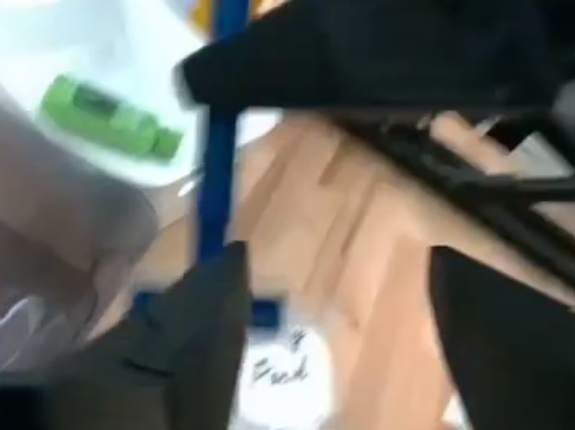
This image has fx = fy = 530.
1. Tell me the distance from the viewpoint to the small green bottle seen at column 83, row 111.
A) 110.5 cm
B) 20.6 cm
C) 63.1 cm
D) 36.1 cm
D
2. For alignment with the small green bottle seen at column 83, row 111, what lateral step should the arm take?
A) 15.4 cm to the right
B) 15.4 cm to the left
B
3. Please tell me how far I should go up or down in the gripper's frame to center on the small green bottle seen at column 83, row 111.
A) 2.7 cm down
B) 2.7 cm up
A
